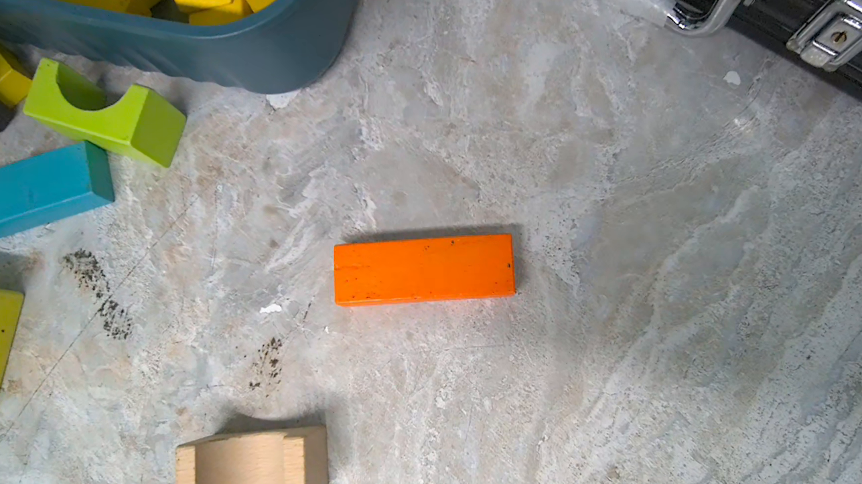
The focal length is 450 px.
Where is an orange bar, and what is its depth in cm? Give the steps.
Location: (434, 269)
Edges: (334, 275), (512, 264)
Size in the image = √((512 − 334)² + (275 − 264)²) = 178 px
True size ≈ 8.9 cm
Distance from the camera = focal length × true size / size in the image = 450 × 8.9 / 178 = 22.5 cm
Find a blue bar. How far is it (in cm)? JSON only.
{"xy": [54, 185], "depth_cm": 23.6}
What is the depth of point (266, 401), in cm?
23.4
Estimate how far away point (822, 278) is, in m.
0.234
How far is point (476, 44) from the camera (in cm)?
25.4
